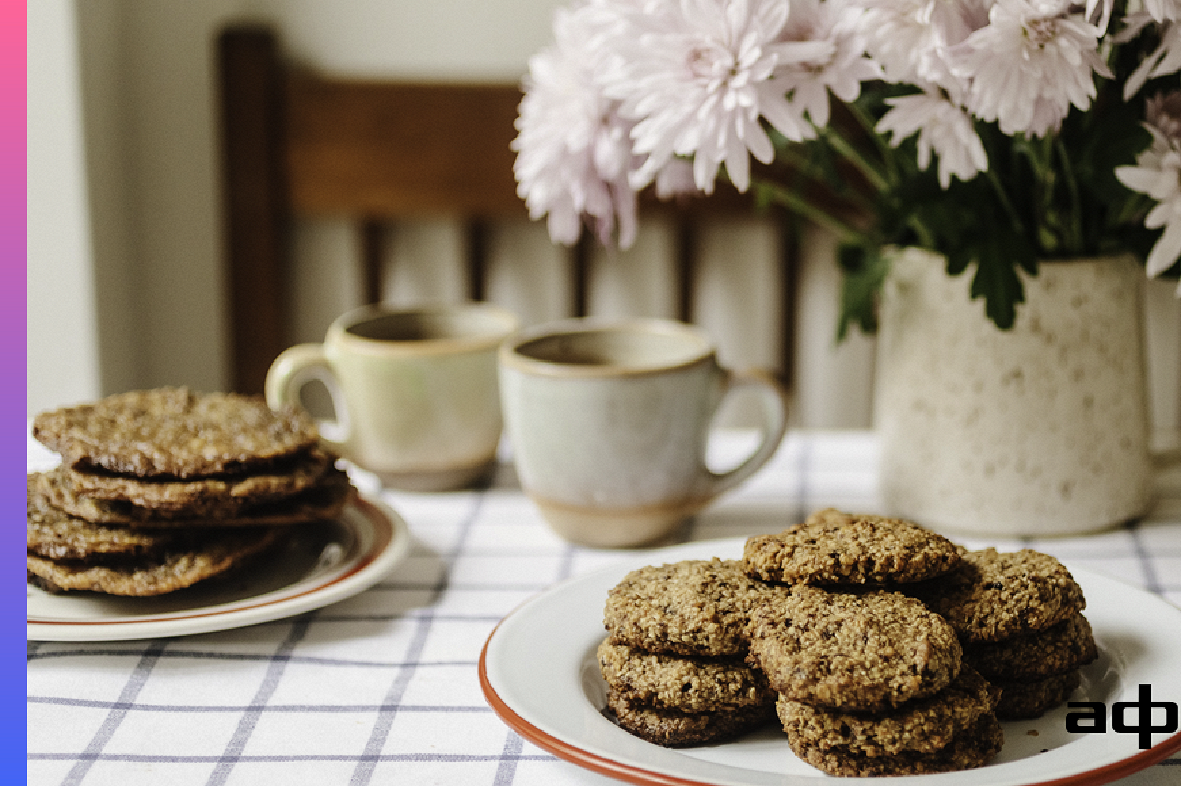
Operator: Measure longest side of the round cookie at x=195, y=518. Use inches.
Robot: 4.0
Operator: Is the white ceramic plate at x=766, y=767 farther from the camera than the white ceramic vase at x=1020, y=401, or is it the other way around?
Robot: white ceramic vase
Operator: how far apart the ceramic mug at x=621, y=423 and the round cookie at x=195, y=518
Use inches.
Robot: 6.0
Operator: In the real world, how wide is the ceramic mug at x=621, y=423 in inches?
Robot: 4.1
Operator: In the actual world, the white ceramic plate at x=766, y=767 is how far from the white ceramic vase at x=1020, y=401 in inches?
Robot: 8.3
